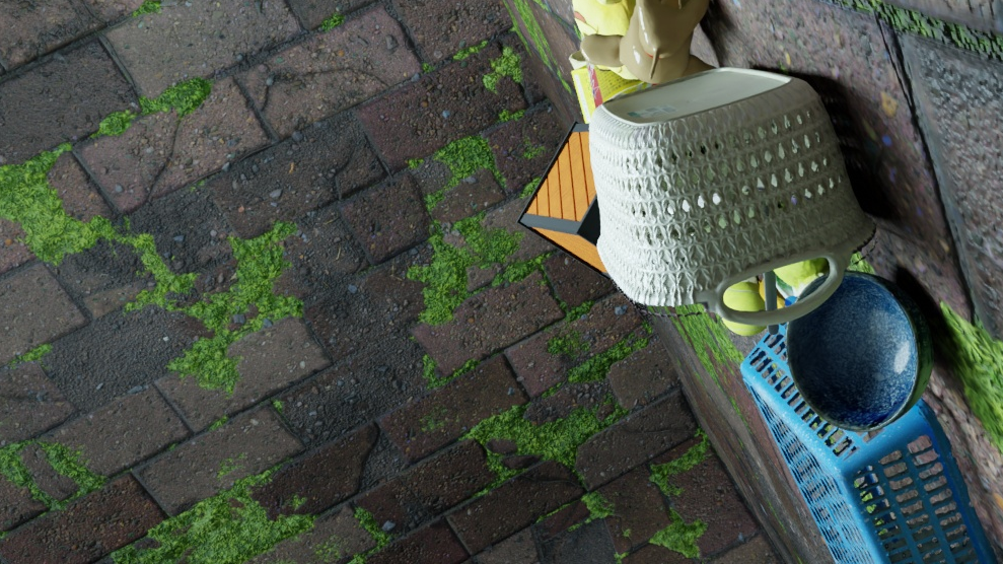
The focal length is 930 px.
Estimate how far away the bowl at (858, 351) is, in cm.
67.8
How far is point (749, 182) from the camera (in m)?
0.62
